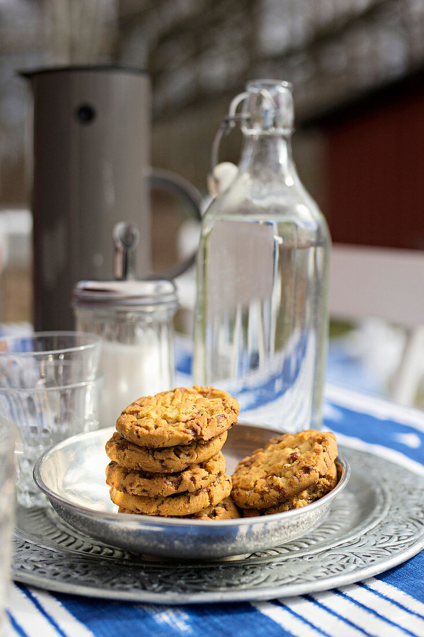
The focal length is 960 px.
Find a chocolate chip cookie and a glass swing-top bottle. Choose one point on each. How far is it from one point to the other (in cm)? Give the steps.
Chocolate chip cookie: pixel (208, 512), depth ≈ 57.0 cm
Glass swing-top bottle: pixel (264, 273), depth ≈ 74.4 cm
Offset across the image ≈ 15.6 cm
Depth offset = 74.4 − 57.0 = 17.4 cm
Total distance = √(offset across the image² + depth offset²) = √(15.6² + 17.4²) = 23.4 cm
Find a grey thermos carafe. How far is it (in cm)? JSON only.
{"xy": [88, 179], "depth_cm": 89.8}
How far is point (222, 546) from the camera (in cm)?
54.0
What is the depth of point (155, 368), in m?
0.772
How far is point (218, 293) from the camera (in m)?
0.762
